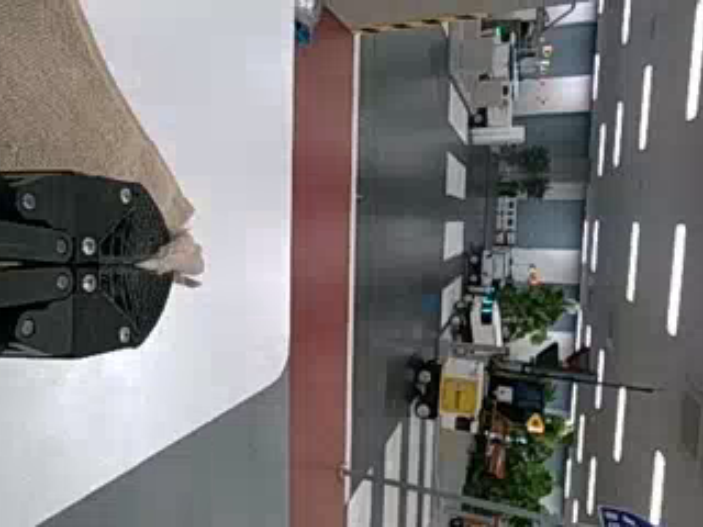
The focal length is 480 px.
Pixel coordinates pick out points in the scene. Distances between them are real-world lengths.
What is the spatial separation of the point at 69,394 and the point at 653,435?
23.948ft

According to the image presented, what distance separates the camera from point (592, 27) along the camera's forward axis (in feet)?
43.20

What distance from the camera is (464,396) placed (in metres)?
5.06

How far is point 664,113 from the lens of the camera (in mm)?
6658

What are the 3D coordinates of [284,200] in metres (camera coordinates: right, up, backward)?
(-0.078, 0.072, -0.547)

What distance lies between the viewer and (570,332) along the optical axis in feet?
44.99

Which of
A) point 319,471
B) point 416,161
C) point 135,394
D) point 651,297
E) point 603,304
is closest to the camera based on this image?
point 135,394

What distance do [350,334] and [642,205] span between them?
244.84 inches

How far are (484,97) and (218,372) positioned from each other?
8614mm

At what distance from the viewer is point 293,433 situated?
104.61 inches

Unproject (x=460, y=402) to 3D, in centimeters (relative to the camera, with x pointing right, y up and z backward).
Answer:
(113.8, -147.1, -507.6)

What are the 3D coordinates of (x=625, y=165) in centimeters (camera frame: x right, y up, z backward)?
(503.1, 180.6, -894.5)

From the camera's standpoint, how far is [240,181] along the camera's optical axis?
464mm

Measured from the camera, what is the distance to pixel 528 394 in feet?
42.34

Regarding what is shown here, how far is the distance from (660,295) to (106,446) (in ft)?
23.60

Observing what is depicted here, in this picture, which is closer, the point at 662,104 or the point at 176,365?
the point at 176,365

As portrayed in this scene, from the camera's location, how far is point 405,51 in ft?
14.26

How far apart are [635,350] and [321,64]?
6.85 m

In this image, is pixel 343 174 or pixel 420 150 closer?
pixel 343 174

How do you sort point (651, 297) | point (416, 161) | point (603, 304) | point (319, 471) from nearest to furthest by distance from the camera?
1. point (319, 471)
2. point (416, 161)
3. point (651, 297)
4. point (603, 304)

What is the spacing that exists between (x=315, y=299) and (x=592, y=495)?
948.1 cm

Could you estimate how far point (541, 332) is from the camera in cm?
863.0

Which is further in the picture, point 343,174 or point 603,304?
point 603,304
